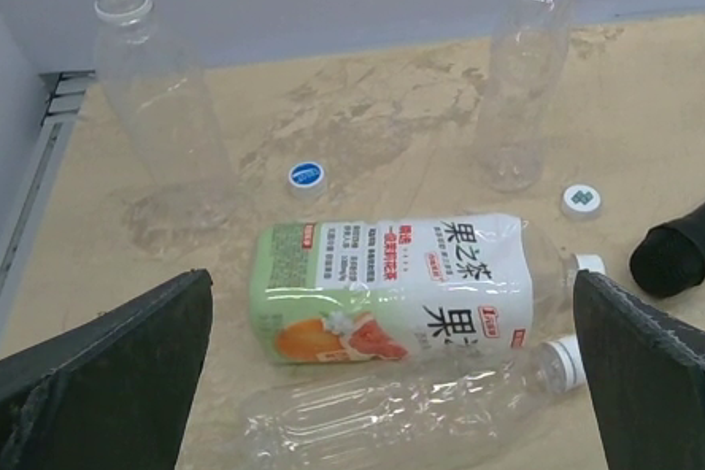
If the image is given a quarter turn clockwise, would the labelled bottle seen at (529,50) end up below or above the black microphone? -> above
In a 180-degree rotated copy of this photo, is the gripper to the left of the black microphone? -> no
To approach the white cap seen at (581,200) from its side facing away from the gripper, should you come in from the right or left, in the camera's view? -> right
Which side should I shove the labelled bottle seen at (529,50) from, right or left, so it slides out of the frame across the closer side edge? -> left
